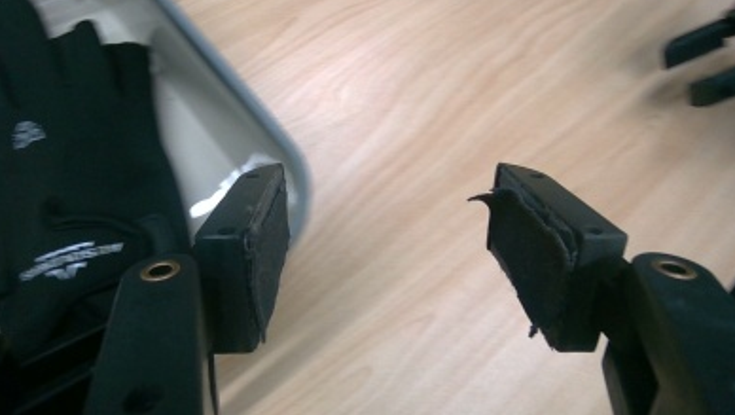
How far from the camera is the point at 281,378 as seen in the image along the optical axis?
8.82 inches

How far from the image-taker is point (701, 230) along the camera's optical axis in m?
0.311

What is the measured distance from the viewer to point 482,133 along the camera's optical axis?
30.5 centimetres

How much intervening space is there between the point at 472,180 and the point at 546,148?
0.070 m

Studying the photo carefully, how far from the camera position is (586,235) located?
0.072 meters

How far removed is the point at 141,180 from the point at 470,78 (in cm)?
24.4

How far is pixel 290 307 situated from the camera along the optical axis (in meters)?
0.238

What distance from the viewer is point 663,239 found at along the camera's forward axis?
301mm

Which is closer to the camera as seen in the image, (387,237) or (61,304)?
(61,304)

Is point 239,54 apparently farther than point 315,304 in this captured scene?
Yes

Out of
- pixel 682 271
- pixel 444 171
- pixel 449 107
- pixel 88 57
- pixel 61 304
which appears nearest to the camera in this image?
pixel 682 271

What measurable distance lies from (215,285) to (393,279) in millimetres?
187

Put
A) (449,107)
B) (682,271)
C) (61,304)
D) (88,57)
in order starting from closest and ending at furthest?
(682,271) < (61,304) < (88,57) < (449,107)

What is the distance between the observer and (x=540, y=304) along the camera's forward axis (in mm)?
84

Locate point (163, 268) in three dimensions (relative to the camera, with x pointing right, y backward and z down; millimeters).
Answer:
(-36, -71, 11)

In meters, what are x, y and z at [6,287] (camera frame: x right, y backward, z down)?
(-0.168, -0.187, 0.037)

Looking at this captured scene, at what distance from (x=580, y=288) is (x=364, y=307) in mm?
180

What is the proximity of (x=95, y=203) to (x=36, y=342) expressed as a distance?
0.068 meters

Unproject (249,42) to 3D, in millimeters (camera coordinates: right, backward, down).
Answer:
(-86, -295, -120)

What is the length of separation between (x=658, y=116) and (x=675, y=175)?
5.5 centimetres

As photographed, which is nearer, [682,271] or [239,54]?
[682,271]

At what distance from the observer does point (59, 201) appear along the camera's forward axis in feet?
0.661

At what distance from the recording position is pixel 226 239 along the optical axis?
7.2cm
